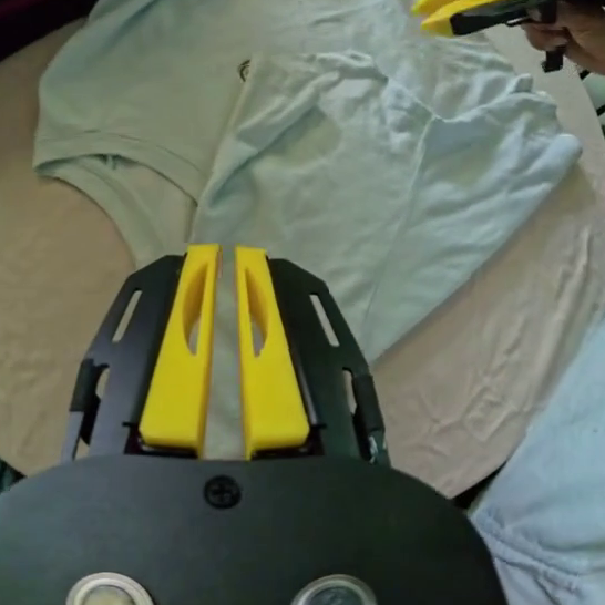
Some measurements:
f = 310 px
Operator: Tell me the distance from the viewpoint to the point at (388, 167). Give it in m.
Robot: 0.233 m
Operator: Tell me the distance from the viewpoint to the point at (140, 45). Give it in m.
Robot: 0.189 m
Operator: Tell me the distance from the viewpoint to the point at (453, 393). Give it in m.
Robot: 0.241 m
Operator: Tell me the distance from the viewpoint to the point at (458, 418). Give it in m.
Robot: 0.242 m
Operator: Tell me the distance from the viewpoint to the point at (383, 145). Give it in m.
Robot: 0.234 m
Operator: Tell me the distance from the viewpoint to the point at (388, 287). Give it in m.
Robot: 0.225 m
